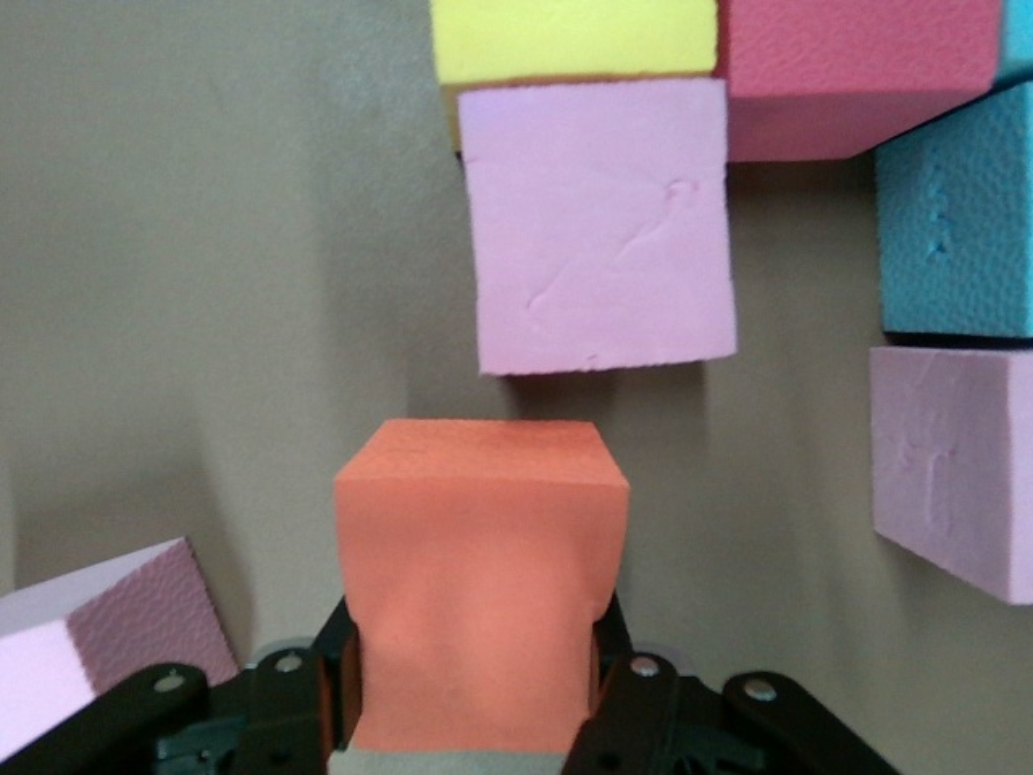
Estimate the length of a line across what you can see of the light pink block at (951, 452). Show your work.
Physical size ≈ 6.3 cm
Edge pixels: (951, 351), (951, 572)
Size in pixels = 572 − 351 = 221 px
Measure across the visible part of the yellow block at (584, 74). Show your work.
Physical size ≈ 5.9 cm
Edge pixels: (438, 74), (701, 74)
Size in pixels = 701 − 438 = 263 px
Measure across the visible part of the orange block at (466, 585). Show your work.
Physical size ≈ 5.5 cm
Edge pixels: (346, 584), (614, 587)
Size in pixels = √((614 − 346)² + (587 − 584)²) = 268 px
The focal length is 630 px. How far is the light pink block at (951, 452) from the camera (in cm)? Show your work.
Distance from the camera = focal length × physical size ÷ size in pixels = 630 × 6.3 ÷ 221 = 18.0 cm
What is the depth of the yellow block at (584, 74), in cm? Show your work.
Distance from the camera = focal length × physical size ÷ size in pixels = 630 × 5.9 ÷ 263 = 14.1 cm
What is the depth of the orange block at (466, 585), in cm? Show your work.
Distance from the camera = focal length × physical size ÷ size in pixels = 630 × 5.5 ÷ 268 = 12.9 cm
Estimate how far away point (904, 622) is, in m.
0.22
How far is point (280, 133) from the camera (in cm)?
19.3
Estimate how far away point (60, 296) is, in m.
0.20
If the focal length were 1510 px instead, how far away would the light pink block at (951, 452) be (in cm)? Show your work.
Distance from the camera = focal length × physical size ÷ size in pixels = 1510 × 6.3 ÷ 221 = 43.0 cm
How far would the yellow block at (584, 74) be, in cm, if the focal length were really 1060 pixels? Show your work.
Distance from the camera = focal length × physical size ÷ size in pixels = 1060 × 5.9 ÷ 263 = 23.8 cm
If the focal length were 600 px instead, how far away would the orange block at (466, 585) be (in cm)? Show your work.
Distance from the camera = focal length × physical size ÷ size in pixels = 600 × 5.5 ÷ 268 = 12.3 cm
